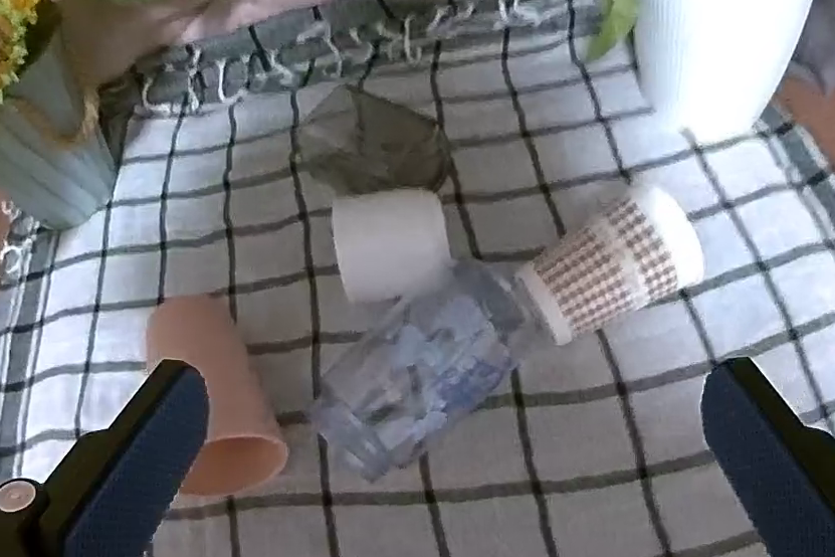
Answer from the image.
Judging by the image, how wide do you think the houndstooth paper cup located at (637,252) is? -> 0.058 m
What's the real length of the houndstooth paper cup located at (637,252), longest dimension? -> 0.099 m
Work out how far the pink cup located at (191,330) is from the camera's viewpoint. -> 0.339 m
